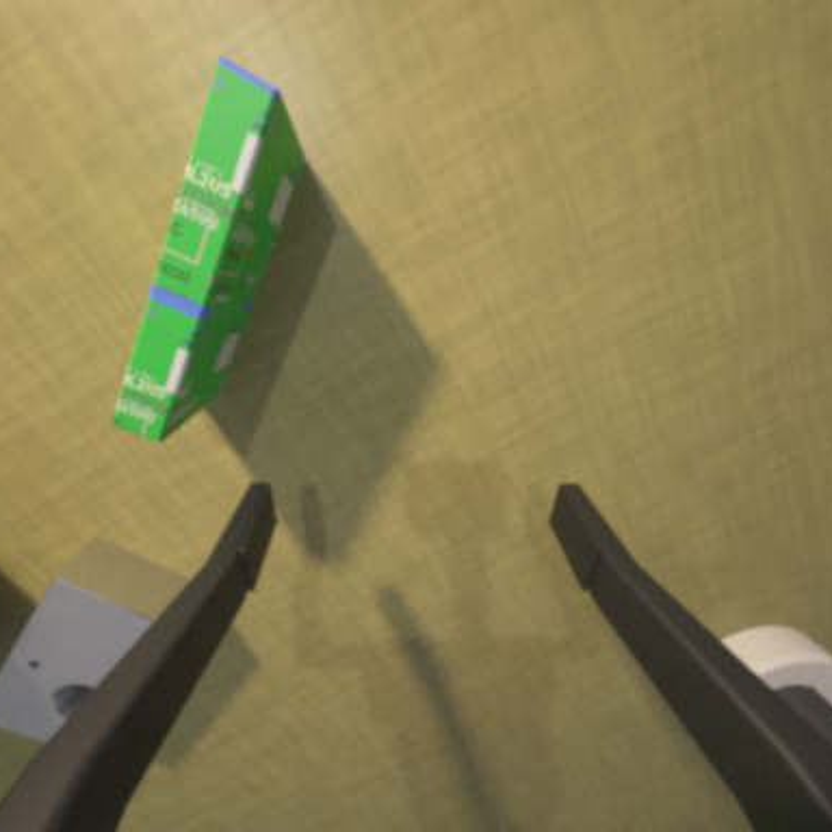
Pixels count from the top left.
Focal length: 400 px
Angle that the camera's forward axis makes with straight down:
20°
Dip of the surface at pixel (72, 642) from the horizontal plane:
0°
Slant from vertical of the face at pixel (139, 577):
0°
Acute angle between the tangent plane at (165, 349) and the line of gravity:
90°
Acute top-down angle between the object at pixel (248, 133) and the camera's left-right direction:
63°
